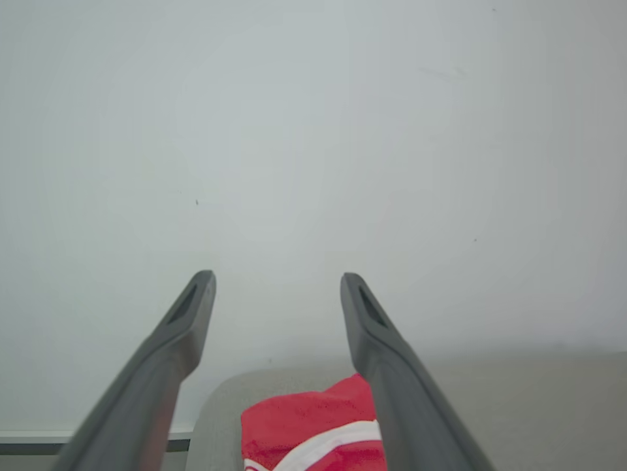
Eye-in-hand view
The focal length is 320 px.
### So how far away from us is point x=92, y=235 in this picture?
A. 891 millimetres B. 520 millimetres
B.

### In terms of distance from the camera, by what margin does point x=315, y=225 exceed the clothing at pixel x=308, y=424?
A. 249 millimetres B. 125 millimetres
A.

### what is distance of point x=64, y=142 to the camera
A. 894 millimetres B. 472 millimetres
B.

